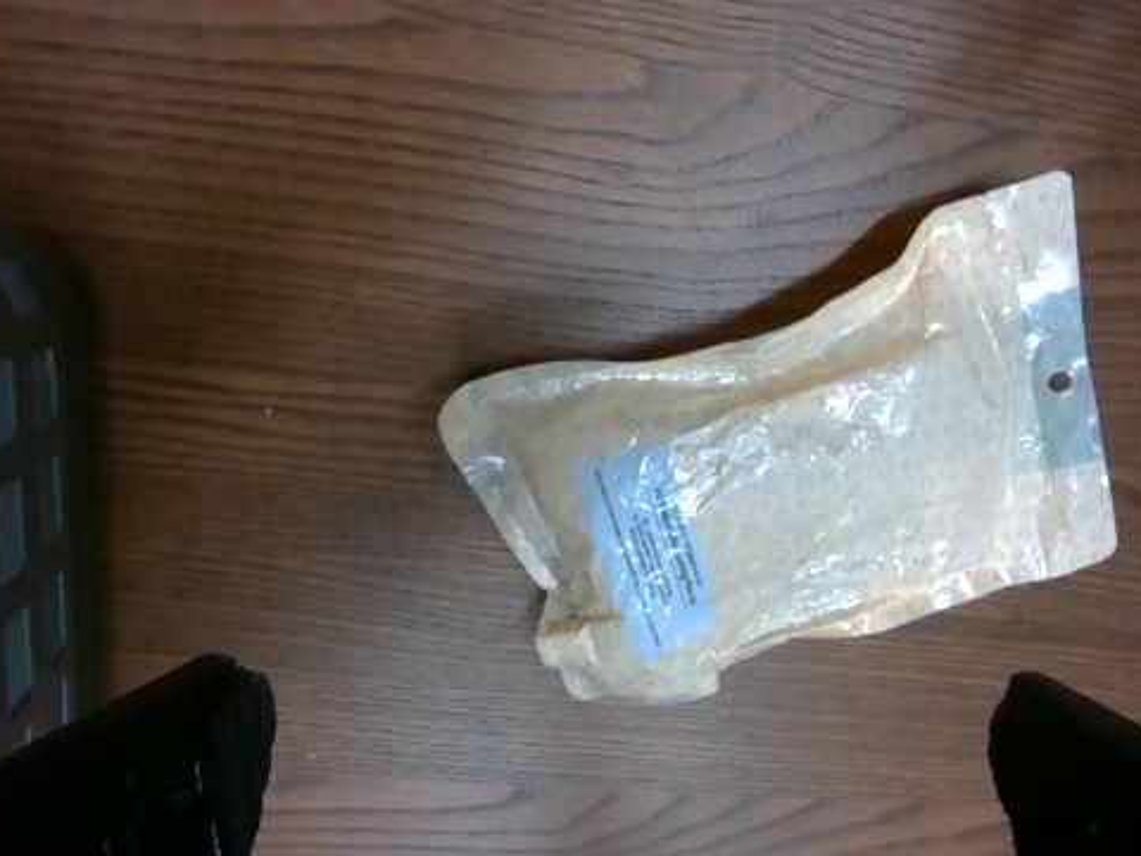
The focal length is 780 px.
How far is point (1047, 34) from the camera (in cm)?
27.6
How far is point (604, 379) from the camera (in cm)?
25.8
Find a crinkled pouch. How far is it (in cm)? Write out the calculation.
Pixel: (814, 479)
Opposite edges: (517, 554), (1088, 362)
Size in the image = sqrt((1088 - 517)**2 + (554 - 362)**2) = 602 px
Physical size ~ 22.2 cm
Depth = focal length * physical size / size in the image = 780 * 22.2 / 602 = 28.8 cm
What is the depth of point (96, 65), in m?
0.243
